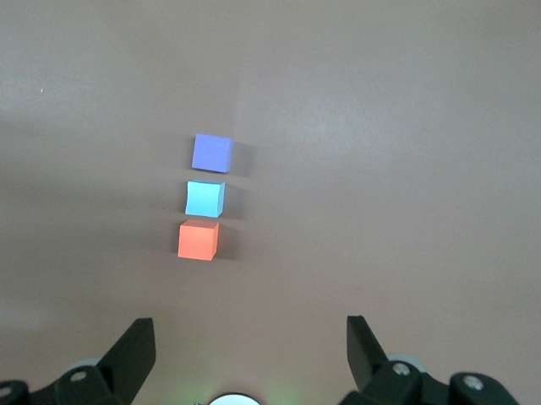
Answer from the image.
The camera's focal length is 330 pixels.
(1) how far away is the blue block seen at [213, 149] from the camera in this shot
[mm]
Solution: Around 568 millimeters.
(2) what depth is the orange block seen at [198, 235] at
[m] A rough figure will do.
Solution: Around 0.59 meters.
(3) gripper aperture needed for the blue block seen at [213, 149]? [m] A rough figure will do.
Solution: Around 0.07 meters.
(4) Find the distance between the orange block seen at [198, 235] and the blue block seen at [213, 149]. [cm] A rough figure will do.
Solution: Around 16 centimeters.
